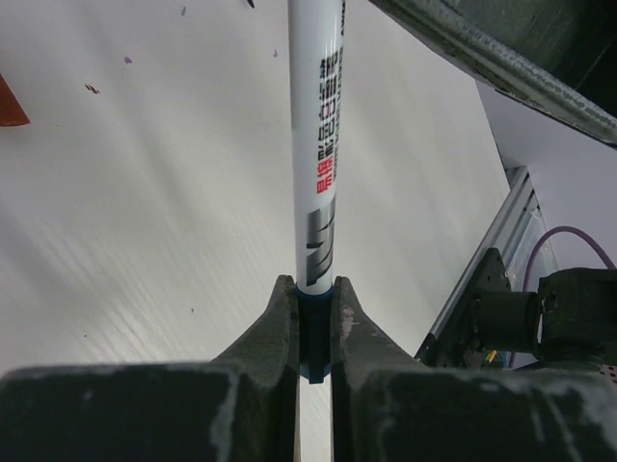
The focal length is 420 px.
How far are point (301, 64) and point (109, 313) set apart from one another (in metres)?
0.17

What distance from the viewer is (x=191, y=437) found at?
0.101 ft

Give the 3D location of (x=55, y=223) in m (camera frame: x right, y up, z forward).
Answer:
(-0.113, 0.003, 0.190)

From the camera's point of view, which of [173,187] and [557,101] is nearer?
[557,101]

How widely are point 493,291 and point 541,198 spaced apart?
26.7 cm

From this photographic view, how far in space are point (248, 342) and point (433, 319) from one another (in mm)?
342

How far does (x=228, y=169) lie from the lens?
256mm

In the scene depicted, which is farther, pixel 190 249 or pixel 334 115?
pixel 190 249

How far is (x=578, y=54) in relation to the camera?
88 millimetres

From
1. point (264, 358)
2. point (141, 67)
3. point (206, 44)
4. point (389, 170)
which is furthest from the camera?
point (389, 170)

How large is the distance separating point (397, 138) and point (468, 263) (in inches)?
6.77

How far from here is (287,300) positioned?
0.383 ft

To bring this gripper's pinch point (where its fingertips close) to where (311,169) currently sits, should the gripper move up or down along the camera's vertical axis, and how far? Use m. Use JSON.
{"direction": "up", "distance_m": 0.032}

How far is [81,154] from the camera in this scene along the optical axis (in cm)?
20.0

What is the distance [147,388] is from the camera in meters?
0.03

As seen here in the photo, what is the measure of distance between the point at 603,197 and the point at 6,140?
702 millimetres

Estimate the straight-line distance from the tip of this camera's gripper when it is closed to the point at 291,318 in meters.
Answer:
0.05

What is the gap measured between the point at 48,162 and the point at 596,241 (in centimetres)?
72.5

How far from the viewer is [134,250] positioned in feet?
0.70

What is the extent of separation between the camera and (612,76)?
9.1 centimetres

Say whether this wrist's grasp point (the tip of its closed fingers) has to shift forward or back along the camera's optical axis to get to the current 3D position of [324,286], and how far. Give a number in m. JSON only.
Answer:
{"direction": "back", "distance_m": 0.034}

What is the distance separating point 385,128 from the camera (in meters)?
0.38

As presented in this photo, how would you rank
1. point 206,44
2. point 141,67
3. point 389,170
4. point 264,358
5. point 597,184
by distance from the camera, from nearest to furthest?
point 264,358
point 141,67
point 206,44
point 389,170
point 597,184

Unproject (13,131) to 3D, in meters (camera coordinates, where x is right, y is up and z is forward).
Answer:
(-0.127, 0.043, 0.182)

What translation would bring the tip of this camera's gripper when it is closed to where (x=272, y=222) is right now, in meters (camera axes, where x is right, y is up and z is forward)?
(-0.027, 0.024, 0.126)

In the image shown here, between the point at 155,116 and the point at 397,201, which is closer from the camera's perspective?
the point at 155,116

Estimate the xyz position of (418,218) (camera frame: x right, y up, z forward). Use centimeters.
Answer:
(10.7, 1.3, 40.0)
